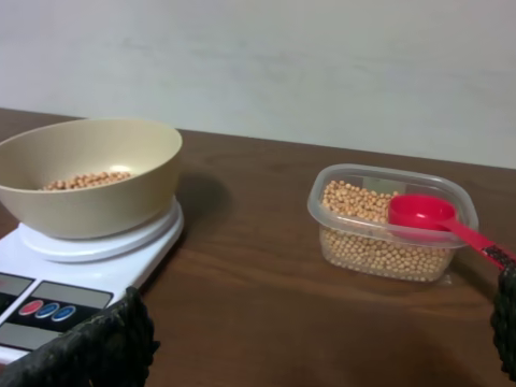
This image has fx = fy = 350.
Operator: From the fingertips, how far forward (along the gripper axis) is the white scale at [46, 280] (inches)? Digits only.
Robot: 6.4
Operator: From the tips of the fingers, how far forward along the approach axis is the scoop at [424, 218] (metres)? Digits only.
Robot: 0.222
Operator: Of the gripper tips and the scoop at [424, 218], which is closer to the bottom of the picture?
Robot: the gripper tips
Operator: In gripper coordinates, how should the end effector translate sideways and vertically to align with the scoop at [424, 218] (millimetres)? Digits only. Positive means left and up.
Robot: [-106, -91]
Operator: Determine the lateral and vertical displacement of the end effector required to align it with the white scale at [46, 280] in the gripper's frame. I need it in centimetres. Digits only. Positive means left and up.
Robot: [22.6, -11.9]
